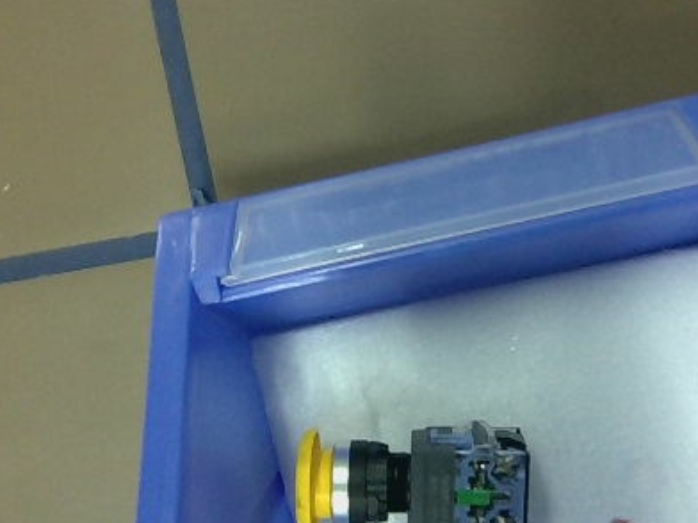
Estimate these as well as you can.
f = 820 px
[request] what depth is the point at (346, 401) at
[centimetres]
[reply] 29.9
[request] Which object, the point at (79, 166) or the point at (383, 185), has more distance to the camera?
[reply] point at (79, 166)
[request] Taking depth into account, what's the distance between the point at (346, 401) and the point at (383, 185)? [centimetres]
[reply] 8.0
